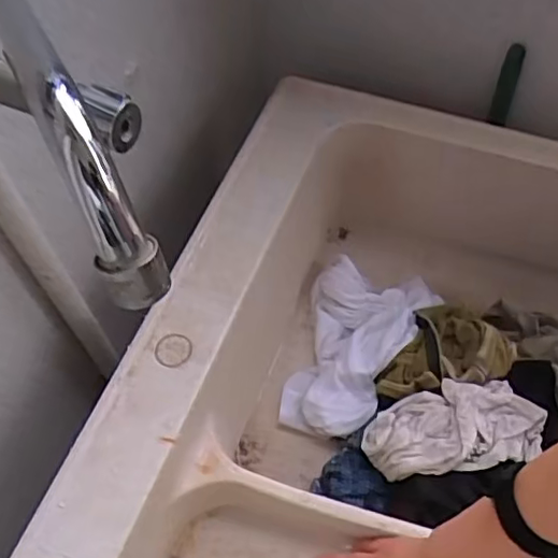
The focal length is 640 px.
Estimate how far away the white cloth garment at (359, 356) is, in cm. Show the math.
Endpoints: (346, 255), (287, 427)
Real span ≈ 22.6 cm
Span in the image = √((346 - 287)² + (427 - 255)²) = 182 px
Distance = focal length · real span / span in the image = 640 · 22.6 / 182 = 79.5 cm
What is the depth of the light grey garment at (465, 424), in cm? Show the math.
Endpoints: (361, 439), (546, 416)
Real span ≈ 20.4 cm
Span in the image = √((546 - 361)² + (439 - 416)²) = 186 px
Distance = focal length · real span / span in the image = 640 · 20.4 / 186 = 70.2 cm
